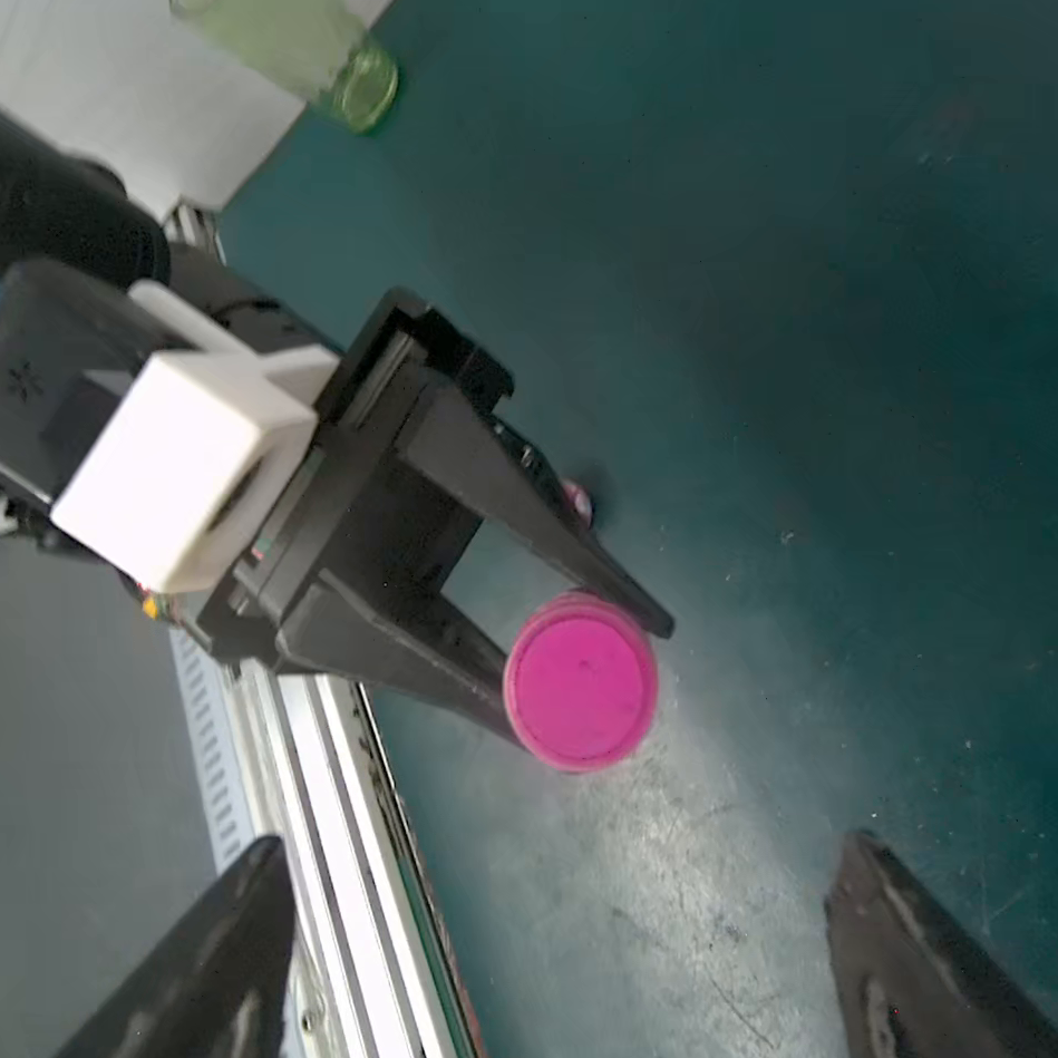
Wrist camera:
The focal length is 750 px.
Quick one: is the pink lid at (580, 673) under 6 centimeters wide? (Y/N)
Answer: Y
